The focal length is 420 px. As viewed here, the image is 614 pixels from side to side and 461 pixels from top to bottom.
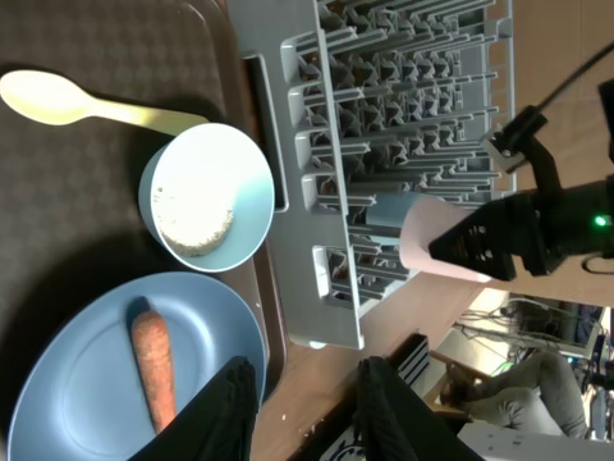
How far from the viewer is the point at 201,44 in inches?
14.36

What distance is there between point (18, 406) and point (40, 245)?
10.5 cm

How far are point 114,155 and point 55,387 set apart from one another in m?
0.173

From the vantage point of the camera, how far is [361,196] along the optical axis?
0.431m

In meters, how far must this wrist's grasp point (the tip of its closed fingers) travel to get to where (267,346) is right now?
0.375

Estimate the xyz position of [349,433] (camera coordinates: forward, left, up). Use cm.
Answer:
(54.7, -5.6, -26.8)

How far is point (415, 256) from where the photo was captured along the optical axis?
42.0cm

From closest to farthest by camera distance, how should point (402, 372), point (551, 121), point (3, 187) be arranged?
point (3, 187) < point (402, 372) < point (551, 121)

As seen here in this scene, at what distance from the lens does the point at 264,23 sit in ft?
1.199

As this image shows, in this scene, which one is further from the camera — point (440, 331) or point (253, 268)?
point (440, 331)

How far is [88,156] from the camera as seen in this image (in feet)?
0.995

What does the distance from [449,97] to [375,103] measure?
20.7 centimetres

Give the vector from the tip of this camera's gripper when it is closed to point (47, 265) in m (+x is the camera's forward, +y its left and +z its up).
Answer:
(0.194, 0.181, 0.009)

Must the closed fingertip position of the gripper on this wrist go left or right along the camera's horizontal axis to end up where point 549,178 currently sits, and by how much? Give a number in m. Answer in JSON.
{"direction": "right", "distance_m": 0.201}

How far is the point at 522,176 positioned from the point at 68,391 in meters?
0.769

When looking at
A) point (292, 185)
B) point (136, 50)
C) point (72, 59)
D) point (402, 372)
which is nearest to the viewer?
point (72, 59)

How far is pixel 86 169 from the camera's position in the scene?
0.302 meters

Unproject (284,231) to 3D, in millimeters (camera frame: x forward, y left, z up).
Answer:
(429, 23, -1)

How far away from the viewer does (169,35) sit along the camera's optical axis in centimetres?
34.3

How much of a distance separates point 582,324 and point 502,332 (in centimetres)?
55.8

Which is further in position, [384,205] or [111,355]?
[384,205]

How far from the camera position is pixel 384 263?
0.592 m

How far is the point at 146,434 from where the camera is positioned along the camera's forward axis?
0.349 meters

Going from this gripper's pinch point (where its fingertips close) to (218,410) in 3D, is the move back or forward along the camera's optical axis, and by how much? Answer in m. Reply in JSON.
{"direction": "back", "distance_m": 0.026}

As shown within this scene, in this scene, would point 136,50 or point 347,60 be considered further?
point 347,60

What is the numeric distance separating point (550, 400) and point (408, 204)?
1.763m

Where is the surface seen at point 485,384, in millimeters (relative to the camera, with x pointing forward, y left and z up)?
(2062, -887, -767)
